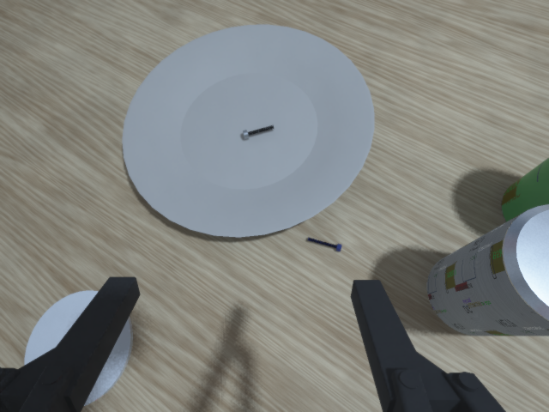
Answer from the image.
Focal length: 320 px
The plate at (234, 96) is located 11.5 inches from the end effector's fingertips.
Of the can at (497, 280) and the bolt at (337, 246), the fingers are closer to the can.
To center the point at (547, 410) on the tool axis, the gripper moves 8.3 inches right and 6.3 inches down.
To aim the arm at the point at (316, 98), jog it 2.2 inches right and 0.7 inches up.
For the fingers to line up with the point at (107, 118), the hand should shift 7.2 inches left.
